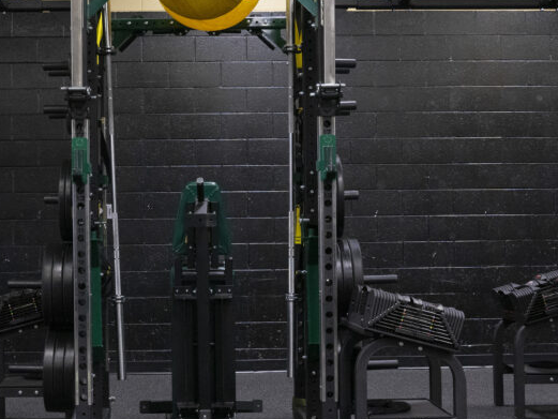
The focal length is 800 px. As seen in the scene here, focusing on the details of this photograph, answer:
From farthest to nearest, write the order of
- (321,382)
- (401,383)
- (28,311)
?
(401,383)
(28,311)
(321,382)

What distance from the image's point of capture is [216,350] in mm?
4579

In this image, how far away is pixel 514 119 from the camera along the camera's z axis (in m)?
7.00

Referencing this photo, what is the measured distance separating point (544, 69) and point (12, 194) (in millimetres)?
4640

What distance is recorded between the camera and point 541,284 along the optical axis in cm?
542

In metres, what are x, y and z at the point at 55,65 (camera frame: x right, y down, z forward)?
(-1.26, -0.81, 4.44)

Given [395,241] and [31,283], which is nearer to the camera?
[31,283]

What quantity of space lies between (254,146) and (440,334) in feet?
10.1

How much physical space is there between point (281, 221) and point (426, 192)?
1.26m

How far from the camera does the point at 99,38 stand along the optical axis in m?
4.70

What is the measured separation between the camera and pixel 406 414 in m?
4.07

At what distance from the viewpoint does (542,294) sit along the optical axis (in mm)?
5362

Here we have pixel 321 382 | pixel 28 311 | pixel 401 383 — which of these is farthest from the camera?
pixel 401 383

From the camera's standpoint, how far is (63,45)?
21.7ft

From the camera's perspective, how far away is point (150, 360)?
666 cm

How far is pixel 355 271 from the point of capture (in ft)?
14.0

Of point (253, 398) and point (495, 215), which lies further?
point (495, 215)

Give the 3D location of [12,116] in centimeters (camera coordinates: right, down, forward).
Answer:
(-223, -78, 656)

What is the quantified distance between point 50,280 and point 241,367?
107 inches

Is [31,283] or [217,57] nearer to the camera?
[31,283]

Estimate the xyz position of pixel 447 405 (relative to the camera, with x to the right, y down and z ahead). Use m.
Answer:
(1.16, 1.36, 5.76)

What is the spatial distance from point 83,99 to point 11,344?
3.32m

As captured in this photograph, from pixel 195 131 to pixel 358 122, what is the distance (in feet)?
4.53
